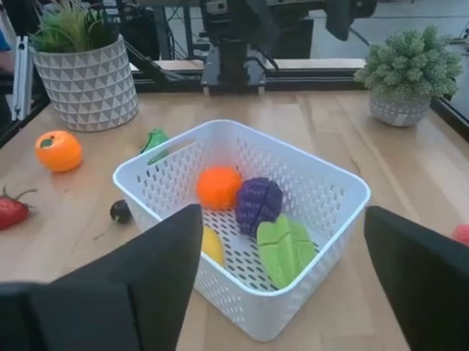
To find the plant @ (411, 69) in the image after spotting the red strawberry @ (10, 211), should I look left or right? right
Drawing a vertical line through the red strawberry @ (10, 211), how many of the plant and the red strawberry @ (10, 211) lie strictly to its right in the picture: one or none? one
